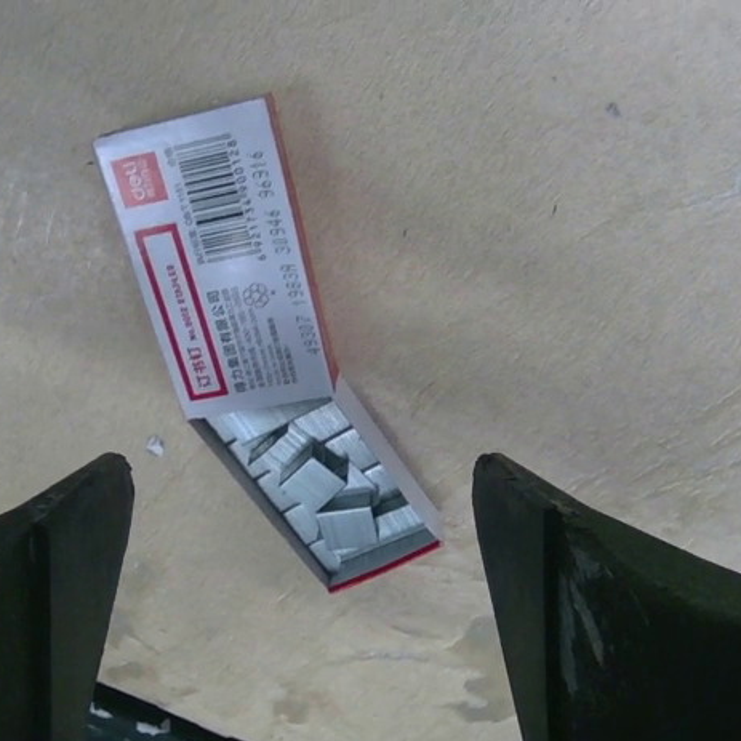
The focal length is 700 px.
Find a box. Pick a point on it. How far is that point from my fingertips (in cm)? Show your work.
Where the fingertips would meet: at (301, 466), depth ≈ 15.0 cm
Box: at (194, 168), depth ≈ 14.3 cm
Forward = object depth - fingertip depth = 14.3 - 15.0 = -0.7 cm
Right of the fingertips ≈ -2.2 cm
Down from the fingertips ≈ -6.2 cm
Straight-line distance = √(forward² + right² + down²) = √((-0.7)² + (-2.2)² + (-6.2)²) = 6.6 cm
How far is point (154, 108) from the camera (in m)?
0.155
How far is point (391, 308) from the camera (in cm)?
17.1
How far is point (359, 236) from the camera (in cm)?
16.4
